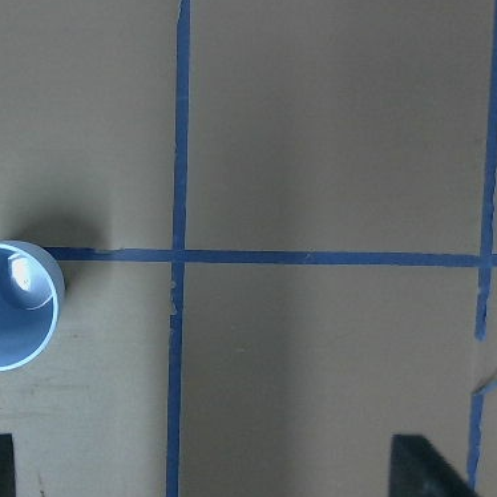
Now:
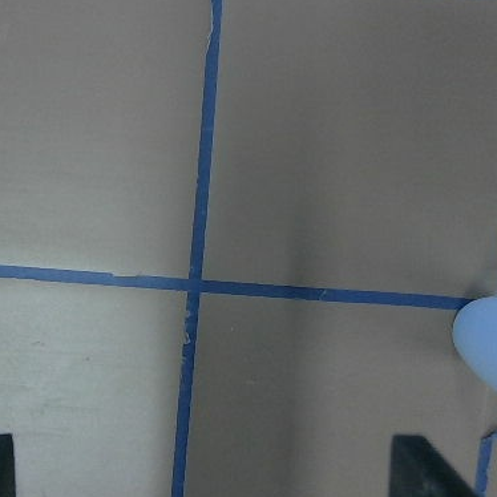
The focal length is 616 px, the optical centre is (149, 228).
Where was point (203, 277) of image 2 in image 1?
[187, 246]
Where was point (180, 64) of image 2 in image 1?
[152, 35]
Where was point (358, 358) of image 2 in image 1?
[345, 319]
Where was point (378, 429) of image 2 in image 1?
[369, 390]
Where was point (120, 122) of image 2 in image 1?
[95, 96]
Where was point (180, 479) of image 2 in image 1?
[174, 451]
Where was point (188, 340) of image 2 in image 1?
[175, 311]
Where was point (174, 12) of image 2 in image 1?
out of view
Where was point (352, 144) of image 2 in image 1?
[328, 106]
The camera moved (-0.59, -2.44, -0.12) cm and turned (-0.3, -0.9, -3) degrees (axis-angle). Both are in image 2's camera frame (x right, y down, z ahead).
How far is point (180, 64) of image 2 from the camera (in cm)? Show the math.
Match in image 1: (152, 35)
Lens distortion: small
Without the rotation = (152, 35) rotated by (0.3, 0.9, 3) degrees = (172, 32)
Disparity in y = 32 - 64 = -32 px
Pixels from centre = 32 - 228 = -196 px
Depth = (focal length * move down - pixels from centre * move ahead) / disparity = (616 * (-2.44) - (-196) * (-0.12)) / (-32) = (-1503.04 - 23.52) / (-32) = -1526.56 / (-32) = 47.7 cm
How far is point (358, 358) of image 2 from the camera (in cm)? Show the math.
Match in image 1: (345, 319)
Lens distortion: small
Without the rotation = (345, 319) rotated by (0.3, 0.9, 3) degrees = (351, 327)
Disparity in y = 327 - 358 = -31 px
Pixels from centre = 327 - 228 = 99 px
Depth = (focal length * move down - pixels from centre * move ahead) / disparity = (616 * (-2.44) - 99 * (-0.12)) / (-31) = (-1503.04 - (-11.88)) / (-31) = -1491.16 / (-31) = 48.1 cm
